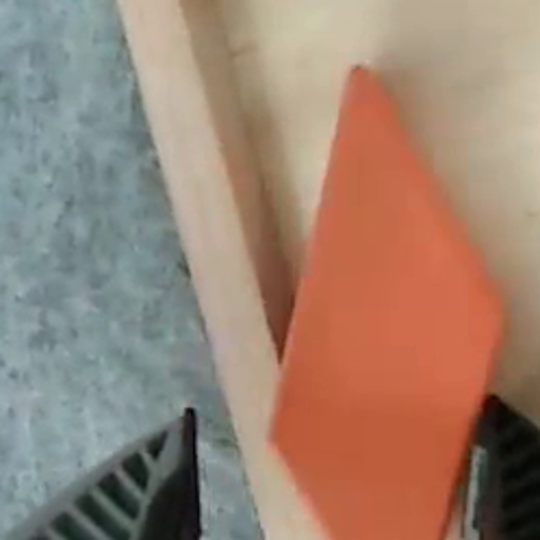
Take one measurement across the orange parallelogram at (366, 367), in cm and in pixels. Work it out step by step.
Actual size ≈ 2.9 cm
Edges: (281, 359), (491, 380)
Apparent size = √((491 − 281)² + (380 − 359)²) = 211 px
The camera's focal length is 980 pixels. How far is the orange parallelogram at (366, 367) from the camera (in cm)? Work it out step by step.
Distance from the camera = focal length × actual size / apparent size = 980 × 2.9 / 211 = 13.5 cm
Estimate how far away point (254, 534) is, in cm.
16.3
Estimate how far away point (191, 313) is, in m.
0.162
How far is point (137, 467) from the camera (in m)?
0.117
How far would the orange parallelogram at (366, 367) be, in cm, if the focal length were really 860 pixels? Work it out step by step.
Distance from the camera = focal length × actual size / apparent size = 860 × 2.9 / 211 = 11.8 cm
